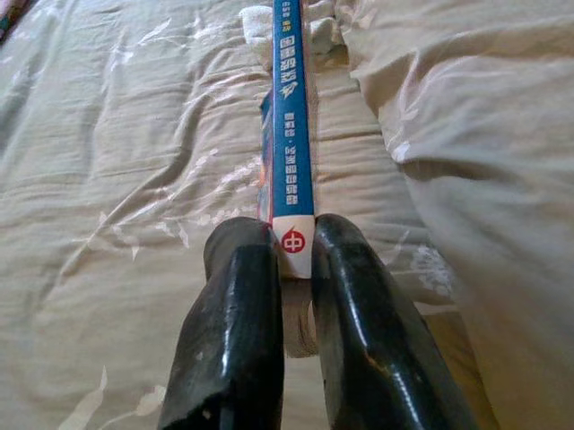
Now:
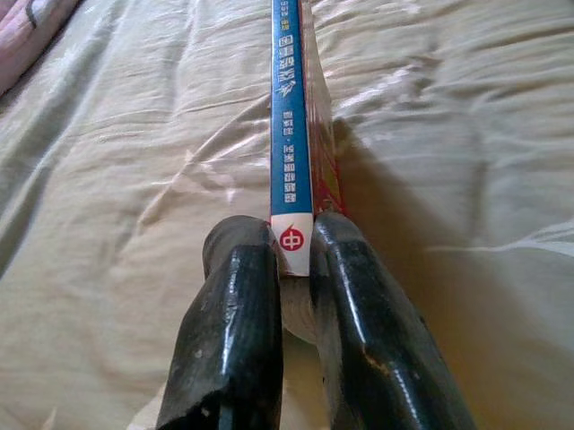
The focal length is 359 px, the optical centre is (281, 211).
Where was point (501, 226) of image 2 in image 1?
hidden
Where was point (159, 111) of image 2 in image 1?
[77, 173]
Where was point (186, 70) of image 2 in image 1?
[101, 135]
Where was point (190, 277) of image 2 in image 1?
[103, 319]
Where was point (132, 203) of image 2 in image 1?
[54, 258]
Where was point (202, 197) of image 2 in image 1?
[113, 254]
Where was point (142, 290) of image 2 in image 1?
[63, 331]
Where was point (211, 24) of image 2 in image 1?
[124, 93]
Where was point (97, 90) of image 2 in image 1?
[17, 147]
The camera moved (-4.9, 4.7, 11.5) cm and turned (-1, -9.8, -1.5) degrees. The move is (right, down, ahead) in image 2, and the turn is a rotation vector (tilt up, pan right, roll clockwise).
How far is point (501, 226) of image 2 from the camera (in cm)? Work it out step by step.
Same point in image 1: hidden, so can't triangulate
Estimated depth ≈ 20.6 cm
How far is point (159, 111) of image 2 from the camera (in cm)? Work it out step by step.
Same point in image 1: (77, 173)
Lens distortion: small
With the camera's turn undone = (77, 173) rotated by (1, 9.8, 1.5) degrees = (152, 166)
Disparity in y = 166 - 111 = 55 px
Pixels from centre = 166 - 211 = -45 px
Depth = (focal length × move down - pixels from centre × move ahead) / disparity = (359 × 4.7 - (-45) × 11.5) / 55 = (1687.3 - (-517.5)) / 55 = 2204.8 / 55 = 40.1 cm
